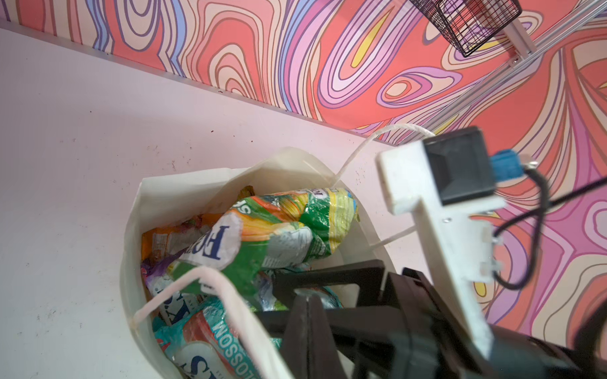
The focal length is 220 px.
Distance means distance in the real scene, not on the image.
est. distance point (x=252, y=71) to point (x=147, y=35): 21.9 cm.
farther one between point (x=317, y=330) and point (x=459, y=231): Point (x=459, y=231).
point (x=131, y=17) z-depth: 41.4 cm.
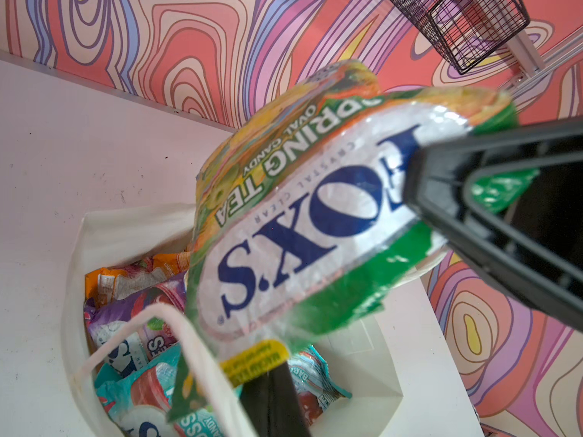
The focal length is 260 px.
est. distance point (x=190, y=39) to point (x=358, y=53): 35.5 cm.
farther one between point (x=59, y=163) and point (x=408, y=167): Point (x=59, y=163).
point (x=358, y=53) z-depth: 58.2 cm.
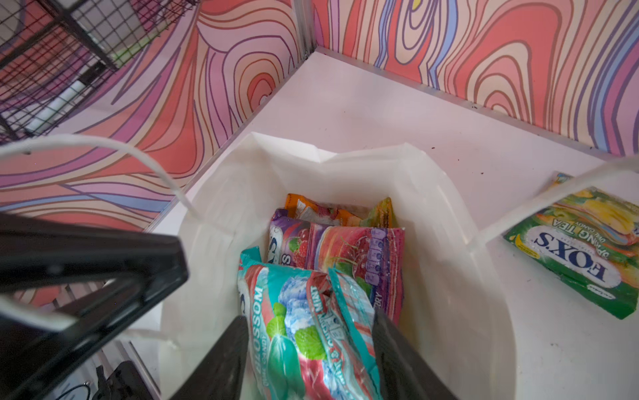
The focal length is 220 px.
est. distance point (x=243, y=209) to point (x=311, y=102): 39.9 cm.
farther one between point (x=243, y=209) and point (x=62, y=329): Point (x=243, y=209).
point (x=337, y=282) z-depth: 14.5 cm.
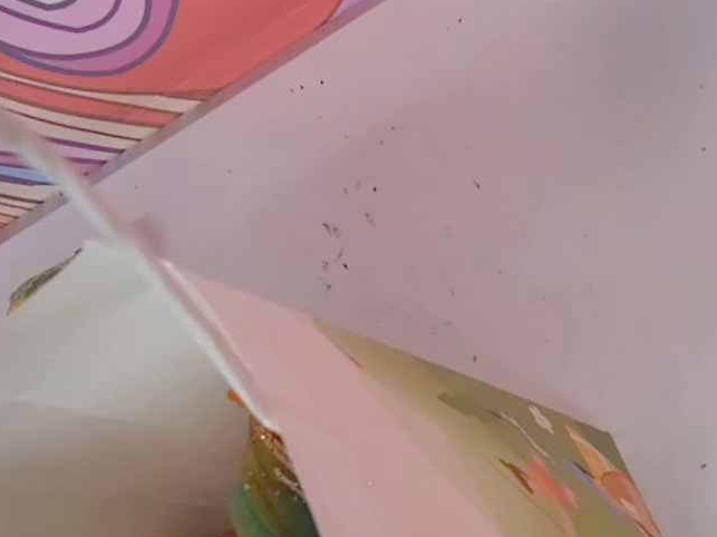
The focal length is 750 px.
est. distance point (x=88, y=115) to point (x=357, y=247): 27.4 cm.
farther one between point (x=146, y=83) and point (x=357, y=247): Point (x=146, y=83).
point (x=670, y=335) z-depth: 38.5 cm.
